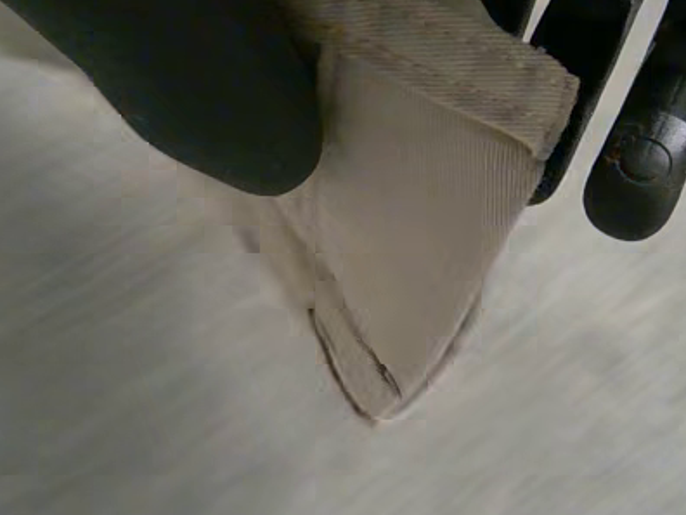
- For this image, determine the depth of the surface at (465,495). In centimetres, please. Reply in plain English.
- The distance between the lens and the surface at (465,495) is 52.7 cm.
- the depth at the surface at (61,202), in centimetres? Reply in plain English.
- From the viewpoint of this photo, the surface at (61,202) is 59.4 cm away.
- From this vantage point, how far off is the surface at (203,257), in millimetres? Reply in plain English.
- Looking through the camera, the surface at (203,257) is about 579 mm away.
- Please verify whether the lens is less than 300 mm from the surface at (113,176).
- no
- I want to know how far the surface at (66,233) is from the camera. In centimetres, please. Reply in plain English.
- From the lens, the surface at (66,233) is about 58.8 cm away.
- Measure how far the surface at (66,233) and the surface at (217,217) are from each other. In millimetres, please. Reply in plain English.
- The distance separating the surface at (66,233) and the surface at (217,217) is roughly 122 mm.
